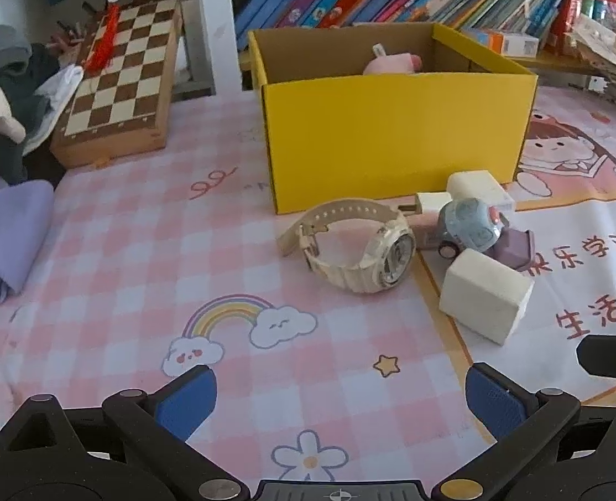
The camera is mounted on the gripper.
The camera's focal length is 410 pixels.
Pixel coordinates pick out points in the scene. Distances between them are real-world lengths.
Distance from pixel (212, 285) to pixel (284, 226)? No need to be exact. 8 centimetres
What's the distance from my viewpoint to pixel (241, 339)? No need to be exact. 26 centimetres
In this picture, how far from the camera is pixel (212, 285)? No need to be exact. 30 centimetres
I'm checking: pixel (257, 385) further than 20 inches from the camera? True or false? false
